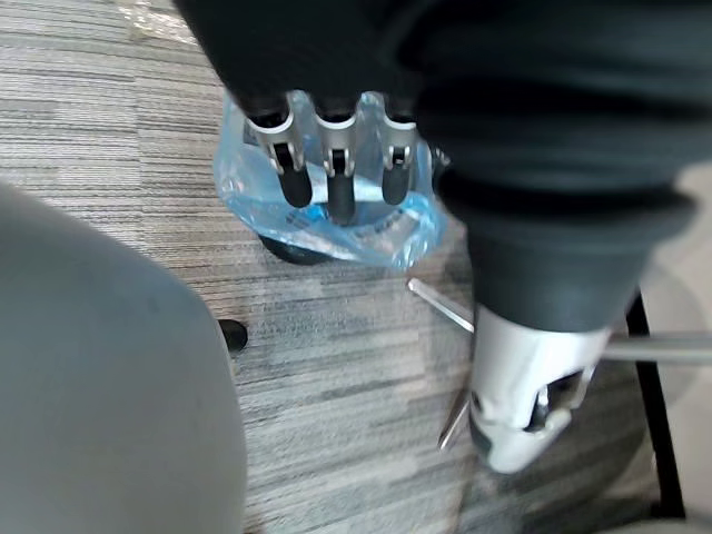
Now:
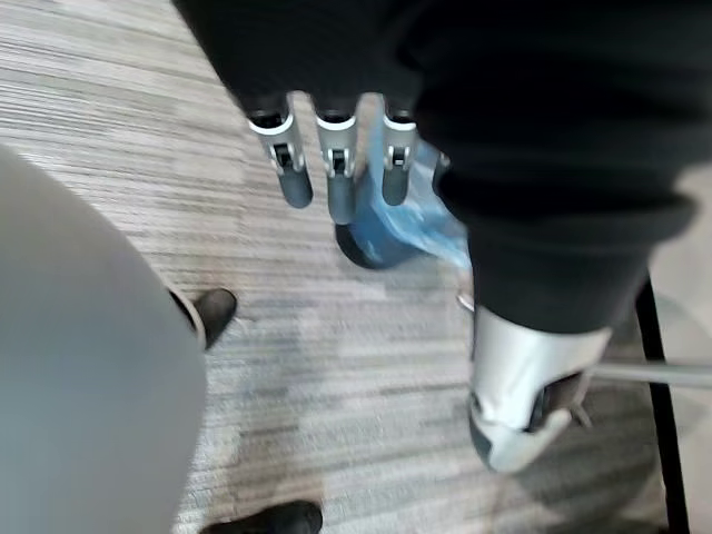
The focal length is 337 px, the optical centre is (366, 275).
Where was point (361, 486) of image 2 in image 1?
[305, 499]
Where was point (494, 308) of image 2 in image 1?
on the gripper
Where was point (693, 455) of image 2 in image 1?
[683, 426]
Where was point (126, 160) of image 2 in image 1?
[2, 176]
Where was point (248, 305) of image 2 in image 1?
hidden
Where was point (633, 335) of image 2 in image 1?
hidden
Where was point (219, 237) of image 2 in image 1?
hidden
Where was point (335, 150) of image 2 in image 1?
on the gripper
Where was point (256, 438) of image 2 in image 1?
hidden
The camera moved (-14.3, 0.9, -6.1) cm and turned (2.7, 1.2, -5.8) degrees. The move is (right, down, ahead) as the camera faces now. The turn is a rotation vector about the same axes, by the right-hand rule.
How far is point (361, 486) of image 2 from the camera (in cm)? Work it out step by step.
Match in image 1: (305, 499)
Lens distortion: small
Corrected for the turn = (305, 499) rotated by (-2.7, -1.2, 5.8) degrees = (272, 516)
Disparity in x = 272 − 361 = -89 px
Pixels from centre = 272 − 366 = -94 px
Depth = (focal length × move right − pixels from centre × move ahead) / disparity = (337 × (-14.3) − (-94) × (-6.1)) / (-89) = (-4819.1 − 573.4) / (-89) = -5392.5 / (-89) = 60.6 cm
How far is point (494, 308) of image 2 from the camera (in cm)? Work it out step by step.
Match in image 1: it moves with the camera, so can't triangulate
Depth by eye ≈ 7.9 cm
